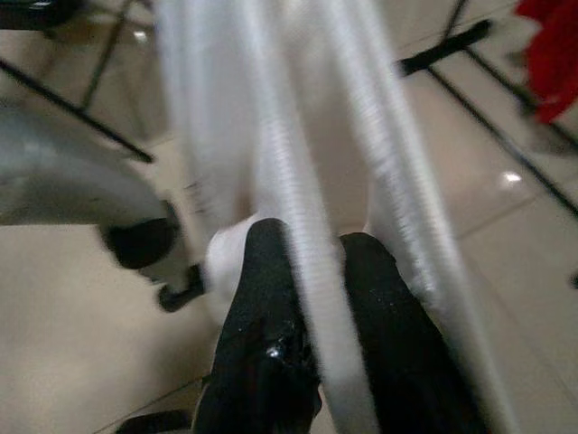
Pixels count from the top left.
Less than 4 cm from the camera: is that where point <423, 286> is? (Y/N) N
depth from camera for point <528, 206> I'd say 85.0 cm.
What depth does the camera see point <562, 211> at? Estimated at 84.6 cm.
Guess how far point <519, 220> is from the lens. About 83.9 cm from the camera.
How long would a straight line from point <107, 357> to point <423, 286> be? Around 78.8 cm.
Let me know the depth of point <476, 162>. Close to 88.4 cm.
How much larger is the depth of point <107, 357> than that of point <26, 147>? 39.8 cm.
Measure point <562, 211> to point <26, 147>, straight line. Straight line: 102.0 cm.
